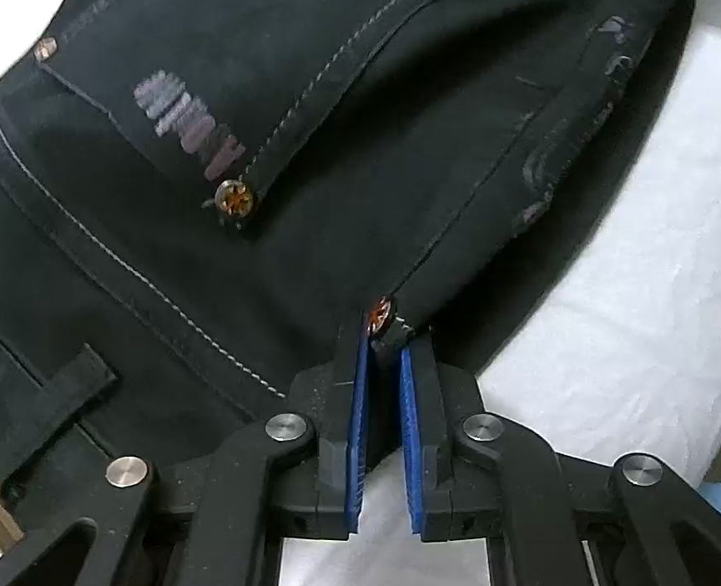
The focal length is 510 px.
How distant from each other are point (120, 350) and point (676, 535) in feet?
0.472

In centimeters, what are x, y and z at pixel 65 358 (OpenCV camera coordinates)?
(-9.2, 2.4, 14.3)

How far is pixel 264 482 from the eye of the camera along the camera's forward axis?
0.072m

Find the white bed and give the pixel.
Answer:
(673, 241)

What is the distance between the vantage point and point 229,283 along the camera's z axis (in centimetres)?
14.5

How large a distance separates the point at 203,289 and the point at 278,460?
80mm

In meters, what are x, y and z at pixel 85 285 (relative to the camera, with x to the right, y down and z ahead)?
(-0.087, 0.001, 0.149)

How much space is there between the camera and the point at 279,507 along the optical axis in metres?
0.071

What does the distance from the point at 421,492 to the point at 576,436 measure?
0.061 metres

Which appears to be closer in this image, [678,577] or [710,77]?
[678,577]

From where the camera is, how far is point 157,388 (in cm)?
14.0

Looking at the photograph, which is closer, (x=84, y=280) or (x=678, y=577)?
(x=678, y=577)

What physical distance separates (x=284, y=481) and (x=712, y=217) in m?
0.121

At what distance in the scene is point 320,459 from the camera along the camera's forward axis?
0.080 m

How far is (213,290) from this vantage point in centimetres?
14.4

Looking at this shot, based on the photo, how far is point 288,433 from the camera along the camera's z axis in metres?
0.081

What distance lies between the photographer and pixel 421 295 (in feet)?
0.382
